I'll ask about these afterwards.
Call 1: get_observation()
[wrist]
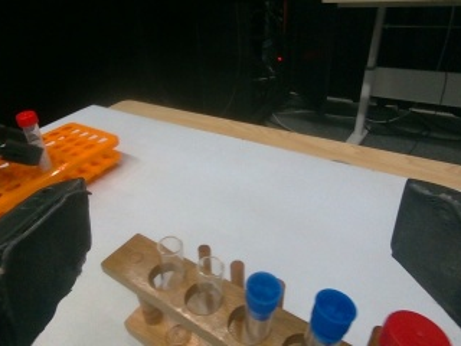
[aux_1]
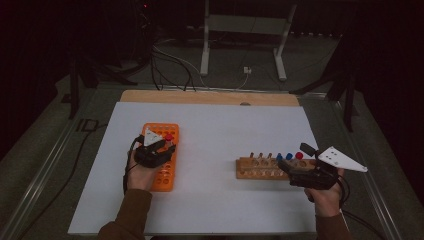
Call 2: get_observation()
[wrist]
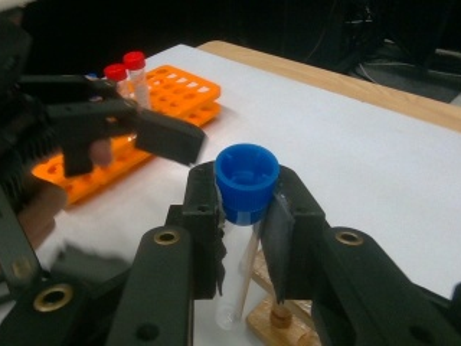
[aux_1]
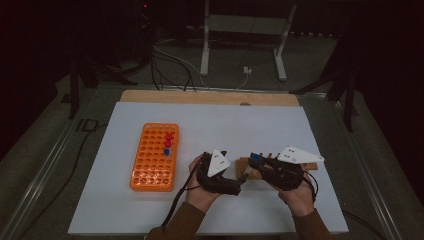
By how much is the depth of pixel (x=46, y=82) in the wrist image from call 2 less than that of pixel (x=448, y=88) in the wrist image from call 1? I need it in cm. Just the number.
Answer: 131.6
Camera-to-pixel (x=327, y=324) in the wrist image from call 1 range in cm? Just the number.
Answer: 12.8
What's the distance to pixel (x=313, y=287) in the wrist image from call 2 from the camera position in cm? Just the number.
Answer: 7.8
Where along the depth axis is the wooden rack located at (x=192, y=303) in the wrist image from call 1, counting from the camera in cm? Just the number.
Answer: 18.2
